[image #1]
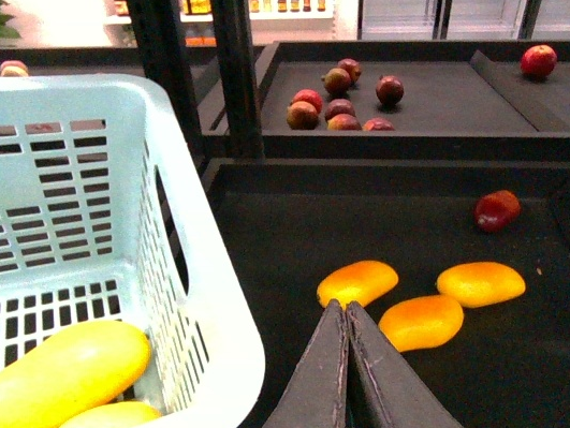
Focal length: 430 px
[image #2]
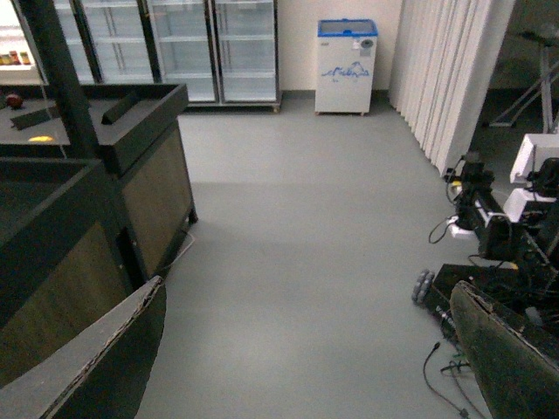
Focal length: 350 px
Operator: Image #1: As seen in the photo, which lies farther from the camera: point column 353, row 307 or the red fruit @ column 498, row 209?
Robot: red fruit @ column 498, row 209
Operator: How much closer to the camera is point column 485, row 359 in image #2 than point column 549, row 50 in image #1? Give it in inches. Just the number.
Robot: 46.8
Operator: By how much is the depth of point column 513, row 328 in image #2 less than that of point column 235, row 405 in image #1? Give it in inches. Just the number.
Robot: 3.7
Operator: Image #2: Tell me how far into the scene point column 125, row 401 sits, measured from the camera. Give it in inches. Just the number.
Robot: 3.1
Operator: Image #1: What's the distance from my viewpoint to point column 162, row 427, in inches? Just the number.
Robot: 6.4
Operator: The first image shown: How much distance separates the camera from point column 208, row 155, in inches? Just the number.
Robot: 36.5
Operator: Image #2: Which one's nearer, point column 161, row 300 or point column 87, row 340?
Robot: point column 87, row 340
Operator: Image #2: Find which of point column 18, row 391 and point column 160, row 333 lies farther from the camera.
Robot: point column 160, row 333
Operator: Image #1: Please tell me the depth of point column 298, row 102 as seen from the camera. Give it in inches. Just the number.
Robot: 41.1
